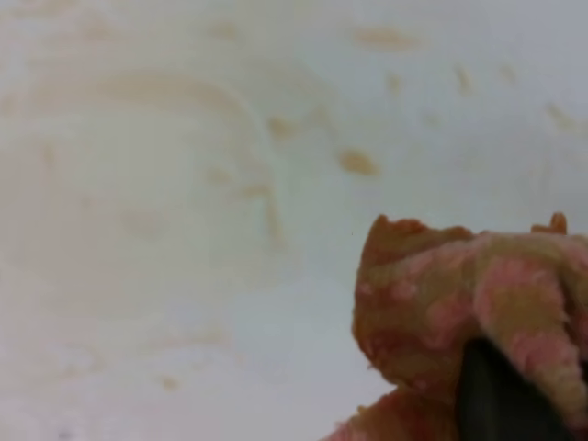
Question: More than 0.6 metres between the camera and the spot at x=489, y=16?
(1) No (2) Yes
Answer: 1

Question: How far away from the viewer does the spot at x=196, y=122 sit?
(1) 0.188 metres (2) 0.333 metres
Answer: 2

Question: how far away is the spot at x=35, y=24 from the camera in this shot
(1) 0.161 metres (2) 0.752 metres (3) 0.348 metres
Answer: 3

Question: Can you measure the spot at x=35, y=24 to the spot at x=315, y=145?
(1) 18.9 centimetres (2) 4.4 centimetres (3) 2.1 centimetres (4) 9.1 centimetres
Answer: 1

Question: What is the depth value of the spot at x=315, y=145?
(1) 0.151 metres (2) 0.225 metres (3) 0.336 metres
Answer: 3

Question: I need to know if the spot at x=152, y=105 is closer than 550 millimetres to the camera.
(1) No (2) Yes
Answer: 2

